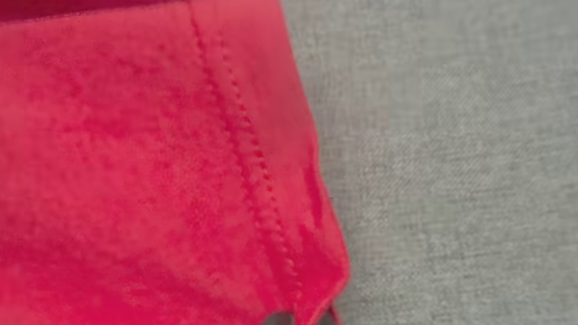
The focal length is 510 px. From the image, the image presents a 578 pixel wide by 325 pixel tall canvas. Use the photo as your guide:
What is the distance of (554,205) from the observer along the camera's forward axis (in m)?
0.109

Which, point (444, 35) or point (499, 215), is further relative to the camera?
point (444, 35)

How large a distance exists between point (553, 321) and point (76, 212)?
0.348ft

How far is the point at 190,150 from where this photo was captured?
4.76 inches

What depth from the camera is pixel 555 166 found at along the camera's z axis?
0.114 metres

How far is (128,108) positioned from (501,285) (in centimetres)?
9.0

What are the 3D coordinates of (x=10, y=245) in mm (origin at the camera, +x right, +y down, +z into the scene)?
(-66, 19, 120)

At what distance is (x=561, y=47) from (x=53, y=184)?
4.88 inches

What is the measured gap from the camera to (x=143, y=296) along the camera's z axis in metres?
0.113

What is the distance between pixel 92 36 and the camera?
124 millimetres

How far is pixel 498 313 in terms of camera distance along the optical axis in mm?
100

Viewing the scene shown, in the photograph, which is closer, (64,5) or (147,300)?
(147,300)

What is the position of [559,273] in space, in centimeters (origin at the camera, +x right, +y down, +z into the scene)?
(5.5, 2.2, 10.2)

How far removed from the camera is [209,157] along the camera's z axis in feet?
0.392

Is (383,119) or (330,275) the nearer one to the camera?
(330,275)

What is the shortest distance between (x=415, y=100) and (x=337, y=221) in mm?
36

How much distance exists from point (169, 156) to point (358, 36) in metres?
0.058

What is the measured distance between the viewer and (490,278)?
0.340 ft

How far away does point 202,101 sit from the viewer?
0.117 m

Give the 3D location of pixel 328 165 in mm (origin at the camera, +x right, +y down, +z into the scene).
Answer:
(9, 1, 124)

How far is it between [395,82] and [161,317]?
0.079 m
